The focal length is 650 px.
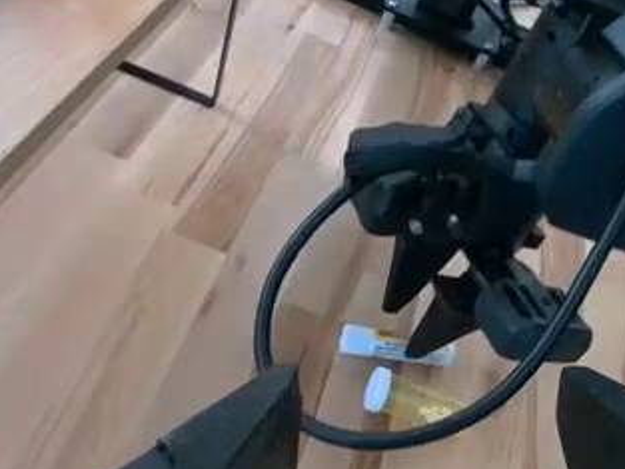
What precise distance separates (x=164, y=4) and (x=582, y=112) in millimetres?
220

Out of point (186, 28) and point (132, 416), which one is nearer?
point (132, 416)

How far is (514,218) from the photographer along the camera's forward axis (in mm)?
288

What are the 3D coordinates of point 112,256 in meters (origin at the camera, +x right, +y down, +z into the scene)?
(-0.121, 0.014, 0.413)

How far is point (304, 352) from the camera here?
0.400 meters

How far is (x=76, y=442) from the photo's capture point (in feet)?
1.093

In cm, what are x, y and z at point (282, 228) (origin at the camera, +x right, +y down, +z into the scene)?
(-2.0, -0.3, 46.3)

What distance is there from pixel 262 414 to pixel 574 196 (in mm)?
187

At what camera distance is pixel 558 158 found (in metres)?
0.230

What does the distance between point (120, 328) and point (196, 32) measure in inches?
12.09

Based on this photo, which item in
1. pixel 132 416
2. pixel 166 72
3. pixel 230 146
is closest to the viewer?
pixel 132 416

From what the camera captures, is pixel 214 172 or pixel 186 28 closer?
pixel 214 172

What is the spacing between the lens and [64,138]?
46.6 cm

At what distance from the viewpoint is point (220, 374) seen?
1.236ft

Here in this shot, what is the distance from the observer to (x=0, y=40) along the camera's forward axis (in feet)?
0.951

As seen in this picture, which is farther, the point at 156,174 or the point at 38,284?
the point at 156,174

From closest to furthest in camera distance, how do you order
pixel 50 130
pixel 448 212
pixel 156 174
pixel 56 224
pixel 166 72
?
pixel 50 130, pixel 448 212, pixel 56 224, pixel 156 174, pixel 166 72

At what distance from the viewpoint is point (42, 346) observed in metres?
0.363

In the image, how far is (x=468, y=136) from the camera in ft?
0.956

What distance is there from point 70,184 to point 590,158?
33.3 cm

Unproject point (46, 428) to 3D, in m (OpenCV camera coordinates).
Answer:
(-0.133, 0.098, 0.334)

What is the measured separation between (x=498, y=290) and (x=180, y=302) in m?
0.196

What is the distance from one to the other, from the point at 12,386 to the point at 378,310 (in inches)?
8.67
